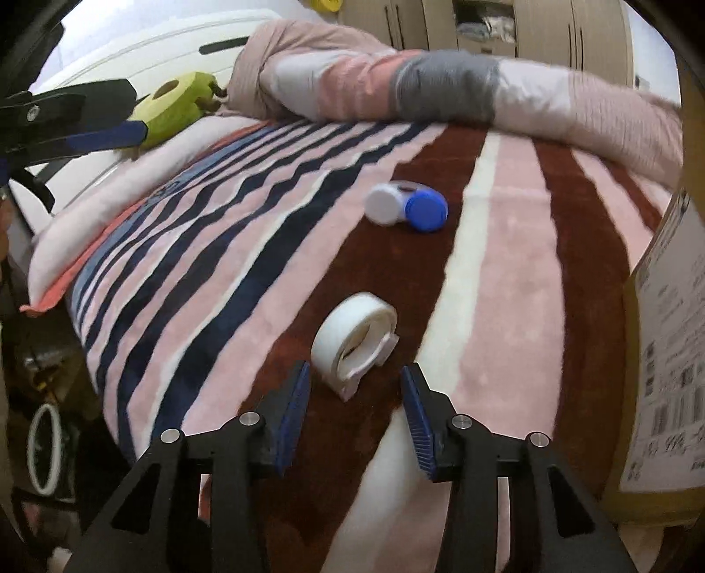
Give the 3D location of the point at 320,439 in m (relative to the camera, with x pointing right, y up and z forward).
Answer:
(-0.015, -0.065, 0.114)

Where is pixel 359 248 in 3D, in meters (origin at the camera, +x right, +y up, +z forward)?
(0.005, 0.036, 0.188)

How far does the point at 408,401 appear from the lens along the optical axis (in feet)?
0.333

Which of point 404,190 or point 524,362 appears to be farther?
point 404,190

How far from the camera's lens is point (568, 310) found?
0.400ft

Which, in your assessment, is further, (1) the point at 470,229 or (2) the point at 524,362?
(1) the point at 470,229

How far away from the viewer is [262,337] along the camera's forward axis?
15.6cm

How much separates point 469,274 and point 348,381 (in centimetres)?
9.8

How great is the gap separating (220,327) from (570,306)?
8.85 inches

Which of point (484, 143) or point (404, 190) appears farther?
point (484, 143)

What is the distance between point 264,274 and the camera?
192 mm

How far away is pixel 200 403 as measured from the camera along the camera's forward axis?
134 millimetres

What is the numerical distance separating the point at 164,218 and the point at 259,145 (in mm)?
257

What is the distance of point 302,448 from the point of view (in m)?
0.112

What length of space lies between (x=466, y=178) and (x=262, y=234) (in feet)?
0.645

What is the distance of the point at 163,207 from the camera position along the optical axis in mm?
343

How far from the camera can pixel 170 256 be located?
0.243 metres
